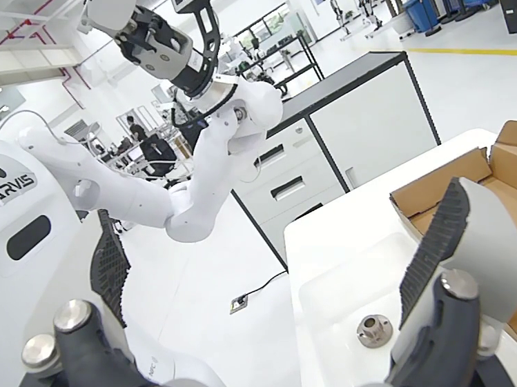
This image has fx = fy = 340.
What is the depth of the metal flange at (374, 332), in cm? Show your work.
Actual size ≈ 4.8 cm
Endpoints: (374, 314), (374, 348)
Apparent size = 348 - 314 = 34 px
Distance from the camera = focal length × actual size / apparent size = 340 × 4.8 / 34 = 48.0 cm
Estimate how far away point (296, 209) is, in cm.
120.1
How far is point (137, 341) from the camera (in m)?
0.443
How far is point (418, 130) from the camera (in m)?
1.128
